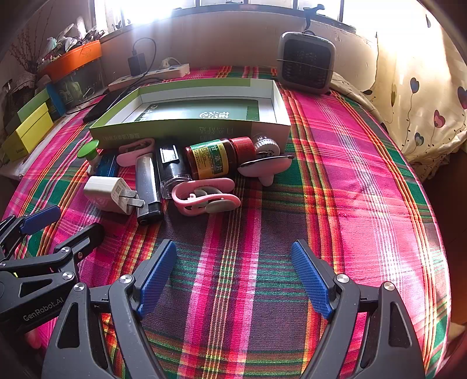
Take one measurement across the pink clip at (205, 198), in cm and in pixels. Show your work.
Real span ≈ 2.6 cm
Endpoints: (203, 179), (208, 212)
Span in the image = √((208 − 203)² + (212 − 179)²) = 33 px
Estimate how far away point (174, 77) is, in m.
0.38
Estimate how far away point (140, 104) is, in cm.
27.4
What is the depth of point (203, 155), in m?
0.14
